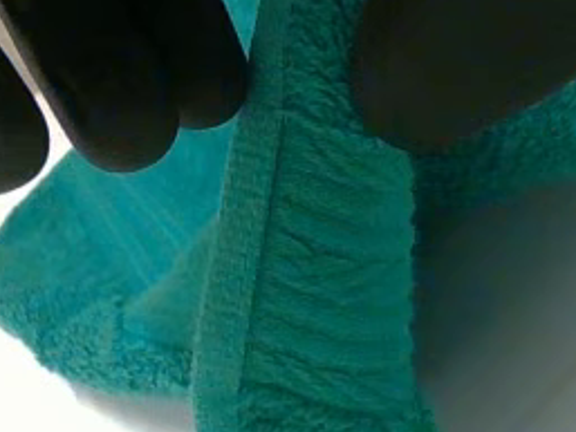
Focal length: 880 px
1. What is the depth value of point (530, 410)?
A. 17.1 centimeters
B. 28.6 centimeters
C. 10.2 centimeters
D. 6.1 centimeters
A
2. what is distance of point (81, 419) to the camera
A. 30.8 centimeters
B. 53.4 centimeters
A
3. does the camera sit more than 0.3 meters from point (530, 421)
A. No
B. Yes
A
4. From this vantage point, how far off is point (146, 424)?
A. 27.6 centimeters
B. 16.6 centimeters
A
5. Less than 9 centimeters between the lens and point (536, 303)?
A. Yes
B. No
B
